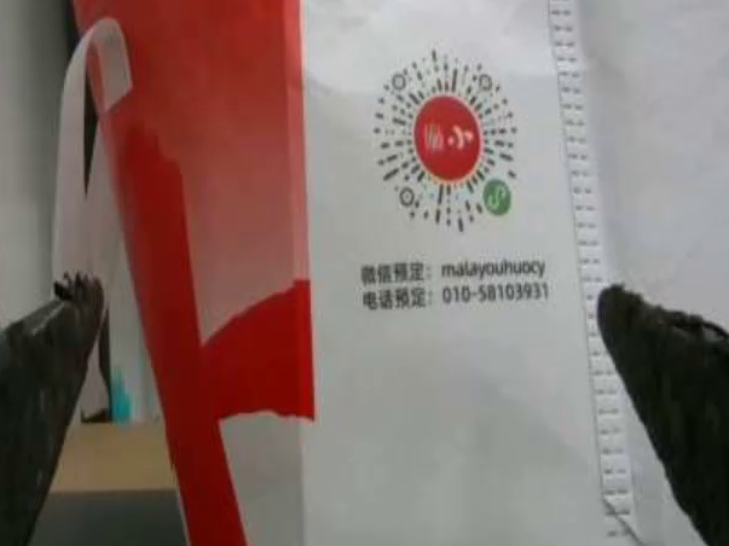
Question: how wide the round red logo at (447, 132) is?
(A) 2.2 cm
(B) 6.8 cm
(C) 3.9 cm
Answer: (A) 2.2 cm

